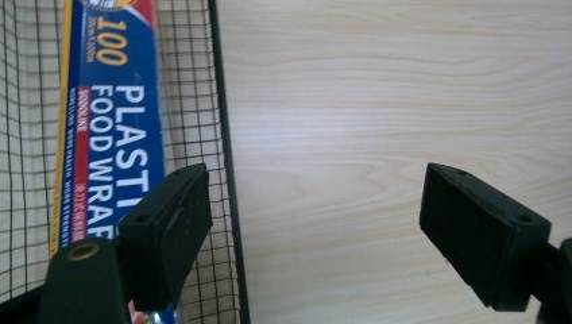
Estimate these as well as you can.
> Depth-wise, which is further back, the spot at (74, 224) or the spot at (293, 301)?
the spot at (293, 301)
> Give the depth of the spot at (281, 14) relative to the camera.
0.281 m
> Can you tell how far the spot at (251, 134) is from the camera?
0.261 m
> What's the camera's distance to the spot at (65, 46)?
0.164 m
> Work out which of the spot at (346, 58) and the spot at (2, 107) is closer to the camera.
the spot at (2, 107)
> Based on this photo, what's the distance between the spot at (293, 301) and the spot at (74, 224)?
0.184 m
